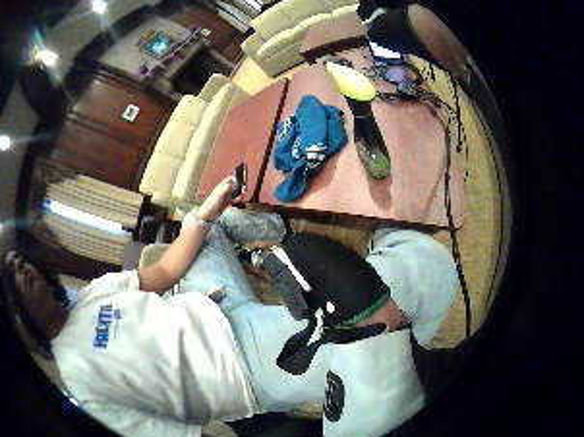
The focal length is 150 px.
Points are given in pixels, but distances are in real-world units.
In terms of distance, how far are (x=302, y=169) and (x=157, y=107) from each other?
3.75 metres

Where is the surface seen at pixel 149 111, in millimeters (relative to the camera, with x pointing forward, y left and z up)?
(1661, 2807, 2220)

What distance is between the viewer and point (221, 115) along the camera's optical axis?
1294mm

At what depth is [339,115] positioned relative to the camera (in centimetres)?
39.2

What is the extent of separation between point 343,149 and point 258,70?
2.84 m

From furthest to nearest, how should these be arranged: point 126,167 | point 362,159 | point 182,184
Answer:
point 126,167 → point 182,184 → point 362,159

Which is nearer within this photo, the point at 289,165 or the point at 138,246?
the point at 289,165

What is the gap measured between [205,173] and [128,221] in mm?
2696

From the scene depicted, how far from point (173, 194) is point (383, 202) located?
1721mm

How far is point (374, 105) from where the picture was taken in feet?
1.19

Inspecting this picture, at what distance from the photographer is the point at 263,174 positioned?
1.922 ft

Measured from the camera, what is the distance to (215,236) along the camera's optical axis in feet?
1.70

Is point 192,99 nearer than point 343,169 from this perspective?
No

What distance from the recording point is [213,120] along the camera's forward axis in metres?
1.24

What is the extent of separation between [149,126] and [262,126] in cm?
322.4

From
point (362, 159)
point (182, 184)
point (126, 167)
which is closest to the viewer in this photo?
point (362, 159)

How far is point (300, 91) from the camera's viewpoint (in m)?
0.56

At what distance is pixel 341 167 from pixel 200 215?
450 millimetres

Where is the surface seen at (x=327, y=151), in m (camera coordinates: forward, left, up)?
(0.404, -0.107, 0.186)

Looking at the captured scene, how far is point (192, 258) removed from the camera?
0.42m

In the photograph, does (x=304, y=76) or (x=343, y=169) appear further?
(x=304, y=76)

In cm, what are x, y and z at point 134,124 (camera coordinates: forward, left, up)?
(151.0, 302.0, 185.4)

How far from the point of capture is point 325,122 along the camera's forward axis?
38.7cm
